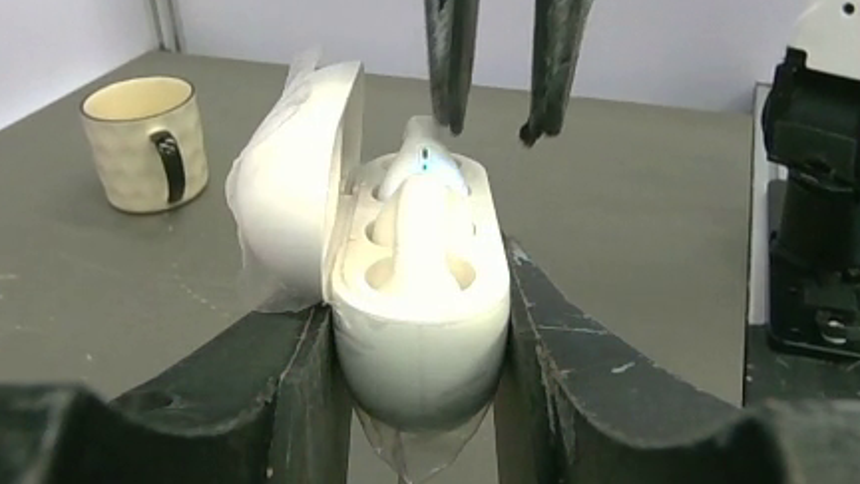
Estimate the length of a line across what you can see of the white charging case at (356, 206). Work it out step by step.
True size ≈ 4.9 cm
Opposite edges: (275, 106), (496, 380)
Apparent size = √((496 - 275)² + (380 - 106)²) = 352 px
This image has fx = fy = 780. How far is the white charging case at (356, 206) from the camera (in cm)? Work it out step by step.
Distance = focal length × true size / apparent size = 780 × 4.9 / 352 = 10.9 cm
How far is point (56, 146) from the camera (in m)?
0.747
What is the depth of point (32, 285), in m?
0.546
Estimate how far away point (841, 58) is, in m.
0.431
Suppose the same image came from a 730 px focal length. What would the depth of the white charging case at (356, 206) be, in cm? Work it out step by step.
Distance = focal length × true size / apparent size = 730 × 4.9 / 352 = 10.2 cm
